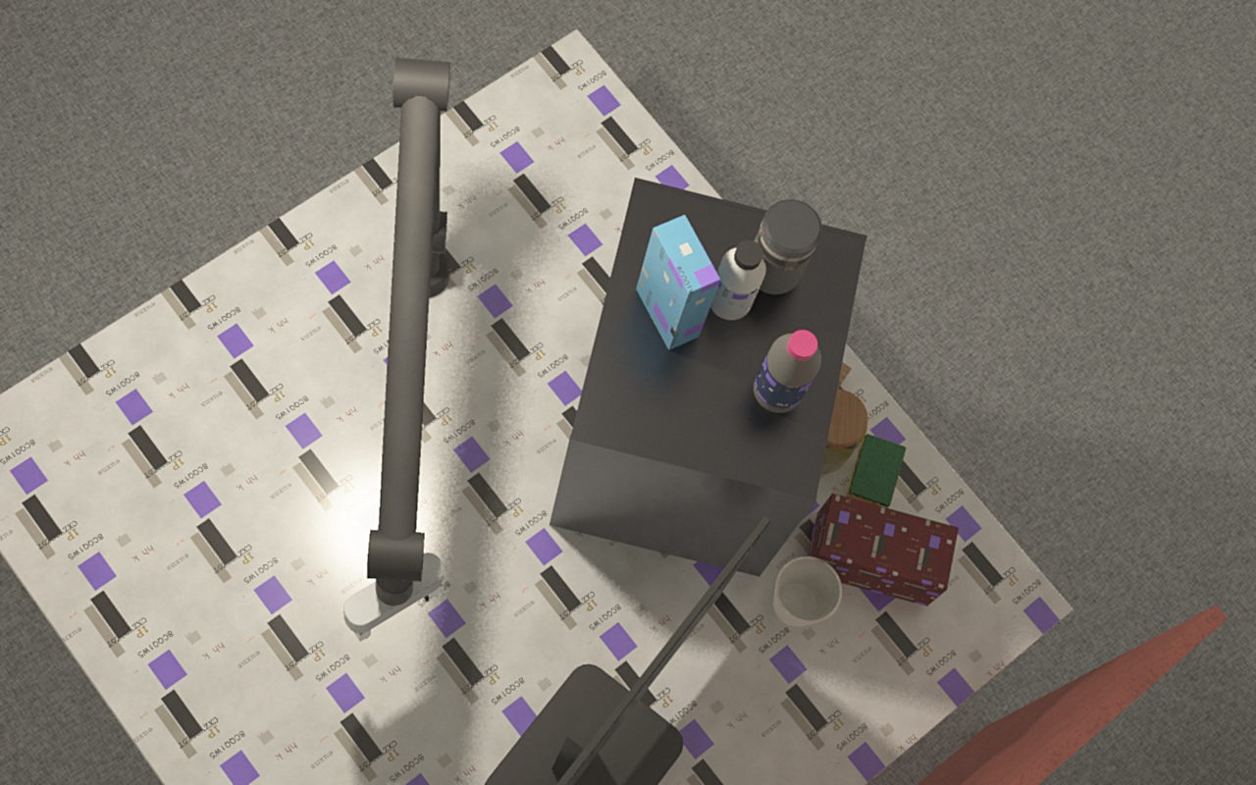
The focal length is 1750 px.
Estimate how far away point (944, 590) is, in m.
2.202
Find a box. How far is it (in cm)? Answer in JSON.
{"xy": [884, 549], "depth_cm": 220.6}
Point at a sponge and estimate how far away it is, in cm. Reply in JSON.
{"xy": [876, 471], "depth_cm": 231.5}
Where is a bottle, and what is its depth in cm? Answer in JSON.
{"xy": [787, 371], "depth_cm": 187.0}
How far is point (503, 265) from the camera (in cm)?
238.7
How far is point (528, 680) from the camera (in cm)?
219.9
